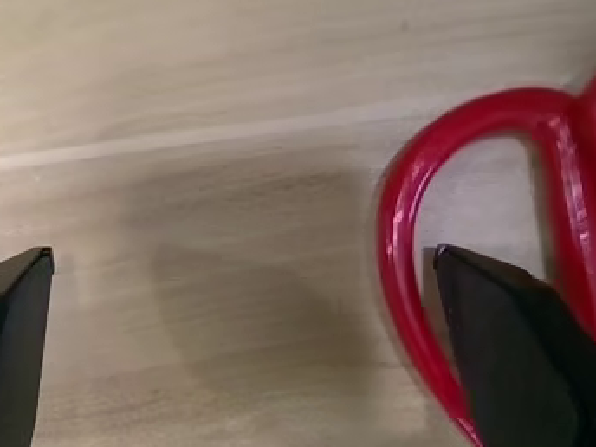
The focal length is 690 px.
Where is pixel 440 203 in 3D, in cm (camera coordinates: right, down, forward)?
(3.1, -0.4, 15.8)

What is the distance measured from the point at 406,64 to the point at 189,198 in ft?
0.19

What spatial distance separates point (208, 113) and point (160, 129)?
0.49 inches

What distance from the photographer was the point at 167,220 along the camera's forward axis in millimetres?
163

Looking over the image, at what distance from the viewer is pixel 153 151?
16.5 centimetres

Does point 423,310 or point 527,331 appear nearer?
point 527,331

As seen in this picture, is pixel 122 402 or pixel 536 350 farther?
pixel 122 402

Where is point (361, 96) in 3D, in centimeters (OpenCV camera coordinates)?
(1.4, -2.9, 16.0)

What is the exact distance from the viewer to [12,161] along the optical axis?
0.546 feet

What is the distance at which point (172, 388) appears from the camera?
16.3 cm

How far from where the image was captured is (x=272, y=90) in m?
0.16

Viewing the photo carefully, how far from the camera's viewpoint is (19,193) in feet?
0.55

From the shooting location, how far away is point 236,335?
16.1cm

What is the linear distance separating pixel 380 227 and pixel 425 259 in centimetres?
1.4

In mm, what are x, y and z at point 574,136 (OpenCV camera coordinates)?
(57, -18, 150)

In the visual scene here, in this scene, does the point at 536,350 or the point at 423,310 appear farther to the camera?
the point at 423,310

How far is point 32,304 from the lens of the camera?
11.1cm

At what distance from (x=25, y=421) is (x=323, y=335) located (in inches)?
2.95

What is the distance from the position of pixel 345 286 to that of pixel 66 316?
69 millimetres

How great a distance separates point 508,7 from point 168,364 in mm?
111

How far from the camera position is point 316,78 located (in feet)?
0.53
